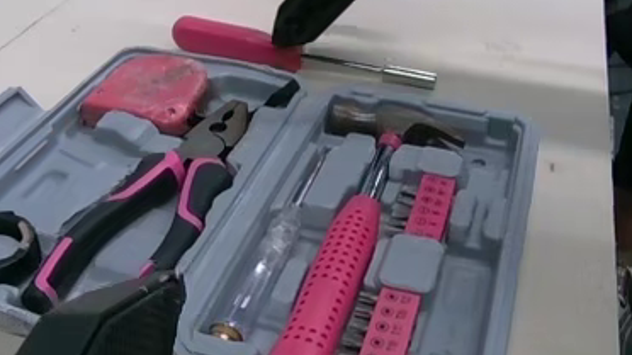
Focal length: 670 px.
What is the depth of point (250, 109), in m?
0.377
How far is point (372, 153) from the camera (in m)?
0.333
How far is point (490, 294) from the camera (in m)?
0.270
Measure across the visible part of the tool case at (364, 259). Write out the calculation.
True size ≈ 13.2 cm
Endpoints: (203, 234), (515, 284)
Size in pixels = √((515 − 203)² + (284 − 234)²) = 316 px
